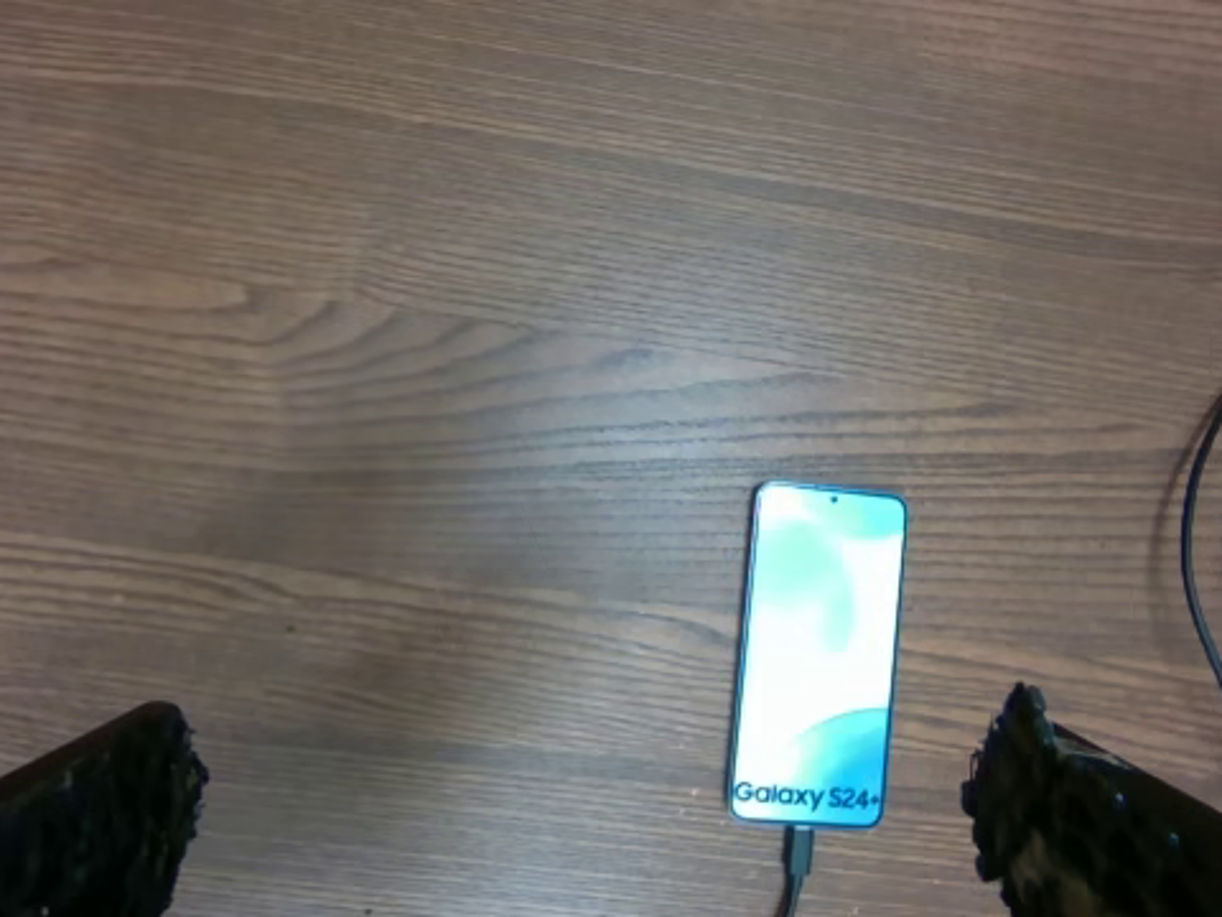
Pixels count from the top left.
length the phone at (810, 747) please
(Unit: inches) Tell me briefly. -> close to 6.2 inches
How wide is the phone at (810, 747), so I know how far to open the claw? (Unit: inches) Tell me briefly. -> The phone at (810, 747): about 2.9 inches.
